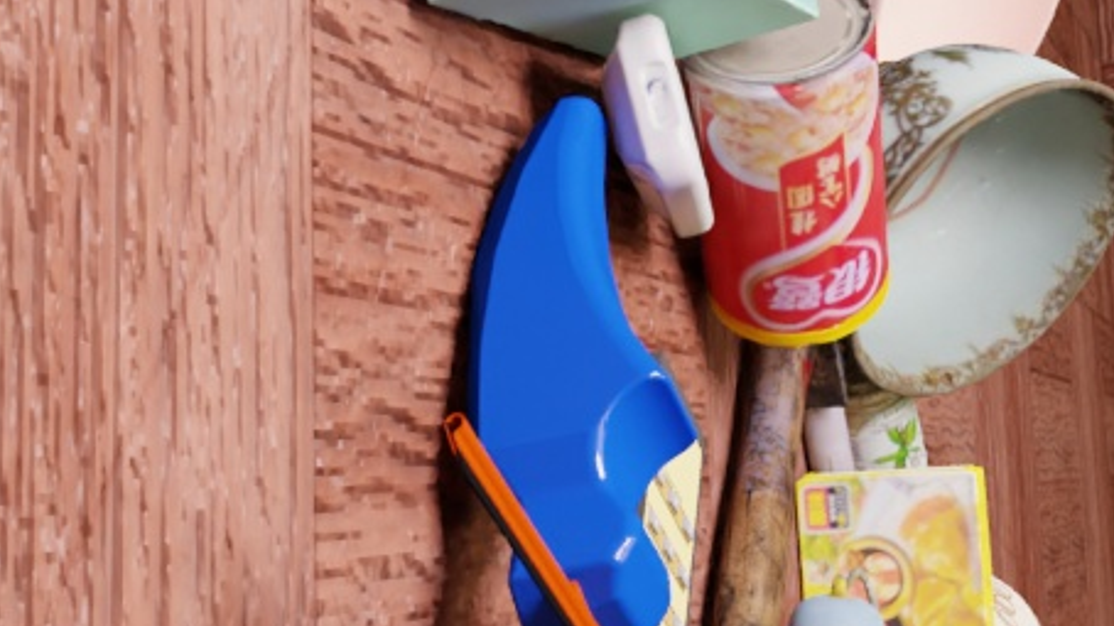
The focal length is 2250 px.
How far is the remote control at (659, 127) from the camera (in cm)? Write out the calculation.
Opposite edges: (629, 18), (687, 239)
Physical span across the line of sight ≈ 6.8 cm
Apparent span = sqrt((687 - 629)^2 + (239 - 18)^2) = 228 px
Depth = focal length * physical span / apparent span = 2250 * 6.8 / 228 = 67.1 cm
